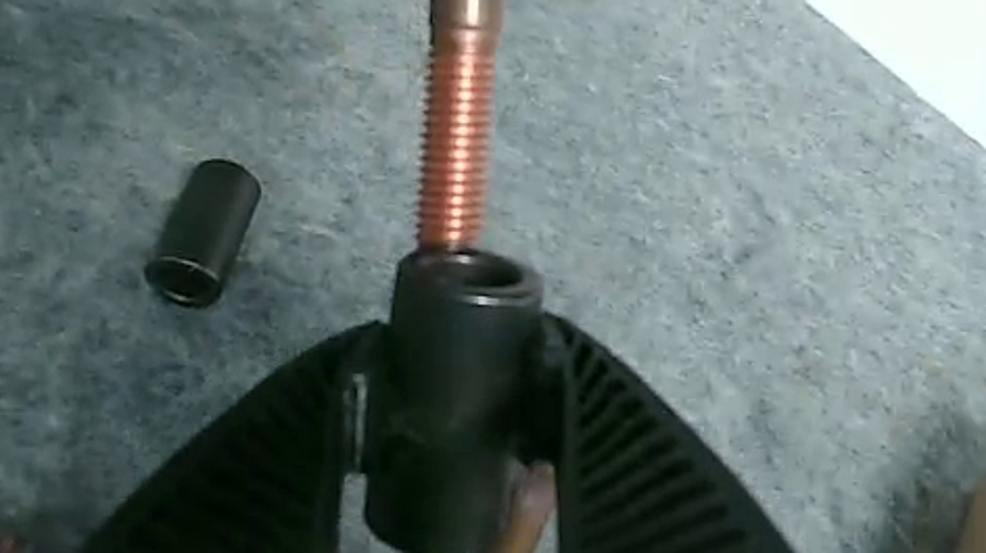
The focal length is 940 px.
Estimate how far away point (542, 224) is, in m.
0.279
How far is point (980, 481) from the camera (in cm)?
28.4
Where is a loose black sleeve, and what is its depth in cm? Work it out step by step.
Position in the image: (201, 234)
Opposite edges: (174, 303), (234, 163)
Apparent span = √((234 - 174)² + (303 - 163)²) = 152 px
Physical span ≈ 3.7 cm
Distance from the camera = focal length × physical span / apparent span = 940 × 3.7 / 152 = 22.9 cm
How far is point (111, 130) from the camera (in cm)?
23.8
